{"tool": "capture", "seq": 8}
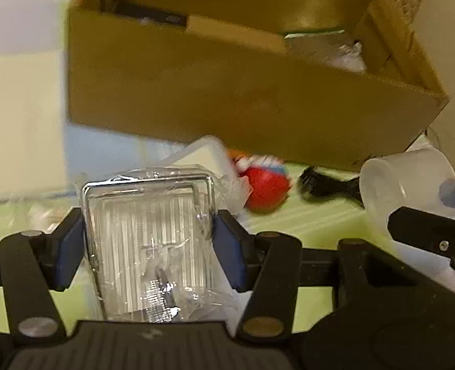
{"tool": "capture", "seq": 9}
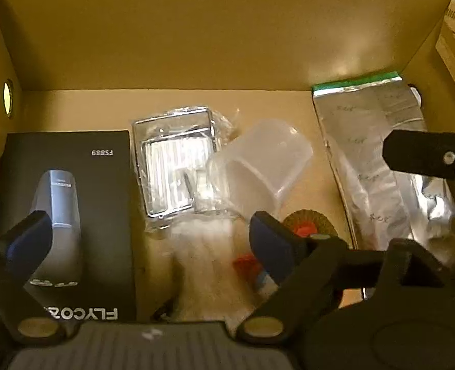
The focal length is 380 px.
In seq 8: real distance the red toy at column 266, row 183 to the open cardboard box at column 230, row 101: 7.3 cm
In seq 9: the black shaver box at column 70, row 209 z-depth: 20.1 cm
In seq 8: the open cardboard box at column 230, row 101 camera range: 30.1 cm
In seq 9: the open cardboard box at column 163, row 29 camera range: 23.4 cm
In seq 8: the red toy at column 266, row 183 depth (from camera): 31.5 cm
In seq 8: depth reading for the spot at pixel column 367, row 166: 22.4 cm
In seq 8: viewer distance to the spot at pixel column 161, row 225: 15.2 cm
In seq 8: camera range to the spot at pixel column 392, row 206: 21.3 cm
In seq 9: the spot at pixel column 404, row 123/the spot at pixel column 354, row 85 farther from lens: the spot at pixel column 354, row 85
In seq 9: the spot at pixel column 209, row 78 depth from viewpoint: 29.3 cm
